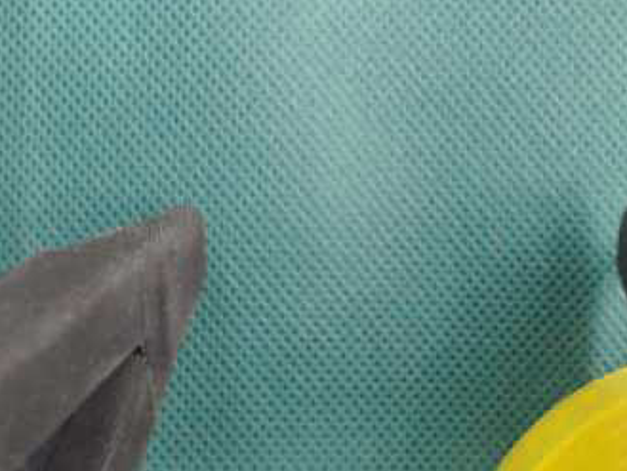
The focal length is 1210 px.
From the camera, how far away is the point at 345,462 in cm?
17.2

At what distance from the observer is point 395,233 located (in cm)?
17.0

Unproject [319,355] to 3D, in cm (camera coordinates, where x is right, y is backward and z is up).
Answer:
(0.1, -17.1, -1.7)

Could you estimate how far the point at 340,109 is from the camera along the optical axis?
17.0cm

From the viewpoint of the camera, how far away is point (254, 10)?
6.69 inches

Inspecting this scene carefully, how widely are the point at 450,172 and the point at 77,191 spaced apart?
5.2cm

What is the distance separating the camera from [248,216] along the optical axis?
6.73 inches

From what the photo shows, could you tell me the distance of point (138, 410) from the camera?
0.454 feet

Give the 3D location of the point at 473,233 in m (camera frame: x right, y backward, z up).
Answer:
(0.023, -0.170, 0.000)

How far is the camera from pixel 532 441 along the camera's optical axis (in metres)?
0.16

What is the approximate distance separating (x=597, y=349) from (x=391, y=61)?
0.163 feet

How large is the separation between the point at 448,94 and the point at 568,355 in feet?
0.13

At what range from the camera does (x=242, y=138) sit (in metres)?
0.17

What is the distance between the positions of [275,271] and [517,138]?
0.04 metres

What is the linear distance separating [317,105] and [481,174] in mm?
25

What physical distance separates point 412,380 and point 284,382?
1.8cm

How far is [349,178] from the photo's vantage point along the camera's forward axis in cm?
17.0

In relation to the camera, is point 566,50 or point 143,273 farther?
point 566,50

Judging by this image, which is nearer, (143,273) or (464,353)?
(143,273)

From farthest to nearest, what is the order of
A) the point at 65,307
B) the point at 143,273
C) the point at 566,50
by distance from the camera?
the point at 566,50, the point at 143,273, the point at 65,307

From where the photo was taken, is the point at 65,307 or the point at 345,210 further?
the point at 345,210

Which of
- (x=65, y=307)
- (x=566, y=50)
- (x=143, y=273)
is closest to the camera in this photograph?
(x=65, y=307)

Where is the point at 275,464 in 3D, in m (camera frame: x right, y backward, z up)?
(-0.005, -0.172, -0.032)
